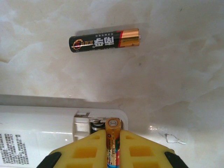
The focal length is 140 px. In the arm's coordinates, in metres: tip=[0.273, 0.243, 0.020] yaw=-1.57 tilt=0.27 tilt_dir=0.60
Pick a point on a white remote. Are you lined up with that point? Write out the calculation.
White remote: at (38, 133)
Going straight down, the gripper lands at: (112, 137)
Offset right in the image ≈ -0.050 m
Offset up in the image ≈ 0.003 m
Image right, in the arm's axes = (cos(yaw), sin(yaw)) = (cos(-1.57), sin(-1.57)) = (0.001, -1.000)
Image up, in the arm's axes = (-sin(yaw), cos(yaw)) = (1.000, 0.001)
Move = offset right × image right + offset up × image up = -0.050 × (0.001, -1.000) + 0.003 × (1.000, 0.001) = (0.003, 0.050) m
New position = tip + move = (0.273, 0.243) + (0.003, 0.050) = (0.276, 0.293) m
Distance to move = √(0.003² + 0.050²) = 0.050 m
Lined up (within 0.02 m)? 0.050 ≥ 0.02, so no
